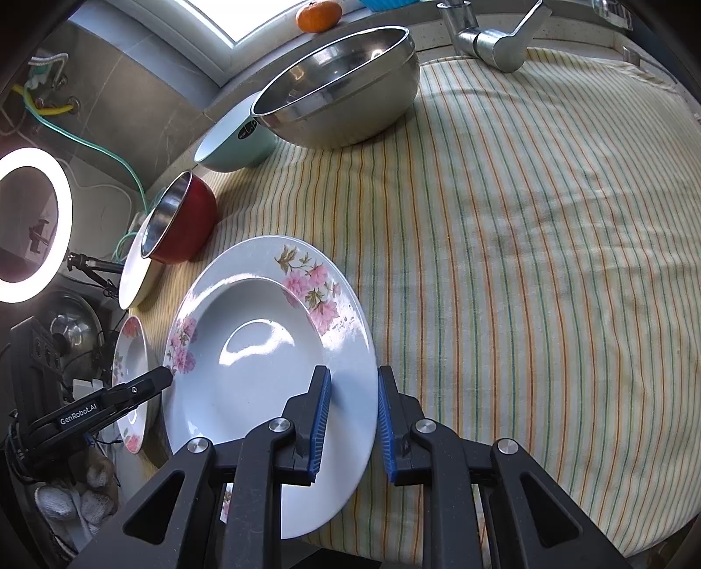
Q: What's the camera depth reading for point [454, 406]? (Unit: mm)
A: 120 mm from the camera.
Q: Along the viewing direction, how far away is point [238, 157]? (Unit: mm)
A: Depth: 230 mm.
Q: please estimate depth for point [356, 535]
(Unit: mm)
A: Estimated at 118 mm.
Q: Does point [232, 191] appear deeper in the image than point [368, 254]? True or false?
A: True.
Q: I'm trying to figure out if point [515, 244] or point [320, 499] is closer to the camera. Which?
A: It's point [320, 499].
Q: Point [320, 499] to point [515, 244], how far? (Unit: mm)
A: roughly 165 mm
